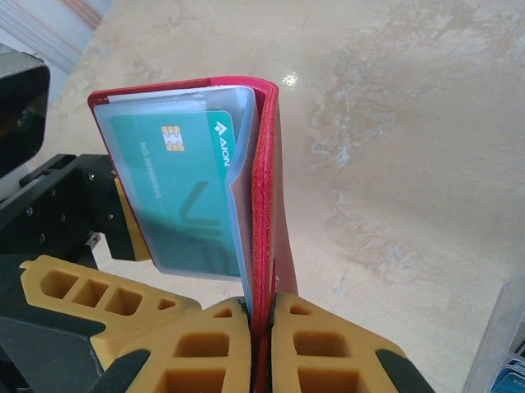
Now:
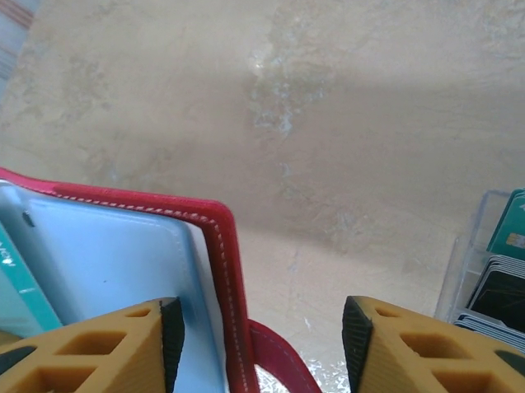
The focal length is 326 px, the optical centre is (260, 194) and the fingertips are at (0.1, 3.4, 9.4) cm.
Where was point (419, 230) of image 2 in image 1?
[466, 272]
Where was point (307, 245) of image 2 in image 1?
[354, 272]
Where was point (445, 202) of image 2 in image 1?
[495, 250]
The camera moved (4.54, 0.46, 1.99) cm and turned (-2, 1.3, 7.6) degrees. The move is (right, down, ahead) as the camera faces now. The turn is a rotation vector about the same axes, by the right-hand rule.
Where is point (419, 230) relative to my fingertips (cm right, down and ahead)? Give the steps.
Same point in image 1: (466, 272)
Lens distortion: small
Corrected for the turn = (466, 272) rotated by (2, -1.3, -7.6) degrees = (462, 232)
Disparity in x = 462 - 419 = 43 px
Pixels from centre = 462 - 260 = 202 px
Depth = (focal length * move right - pixels from centre * move ahead) / disparity = (326 * 4.54 - 202 * 1.99) / 43 = (1480.04 - 401.98) / 43 = 1078.06 / 43 = 25.1 cm
Right of the camera = (x - centre x) * depth / focal length = (419 - 260) * 25.1 / 326 = 12.2 cm
Down from the camera = (y - centre y) * depth / focal length = (230 - 194) * 25.1 / 326 = 2.8 cm
Offset = (right, down, depth) - fingertips = (12.2, 2.8, 25.1) - (0.1, 3.4, 9.4) = (12.1, -0.6, 15.7) cm
Between the fingers? no
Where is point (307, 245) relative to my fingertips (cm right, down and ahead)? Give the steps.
Same point in image 1: (354, 272)
Lens distortion: small
Corrected for the turn = (354, 272) rotated by (2, -1.3, -7.6) degrees = (354, 247)
Disparity in x = 354 - 307 = 47 px
Pixels from centre = 354 - 260 = 94 px
Depth = (focal length * move right - pixels from centre * move ahead) / disparity = (326 * 4.54 - 94 * 1.99) / 47 = (1480.04 - 187.06) / 47 = 1292.98 / 47 = 27.5 cm
Right of the camera = (x - centre x) * depth / focal length = (307 - 260) * 27.5 / 326 = 4.0 cm
Down from the camera = (y - centre y) * depth / focal length = (245 - 194) * 27.5 / 326 = 4.3 cm
Offset = (right, down, depth) - fingertips = (4.0, 4.3, 27.5) - (0.1, 3.4, 9.4) = (3.9, 0.9, 18.1) cm
Between the fingers? no
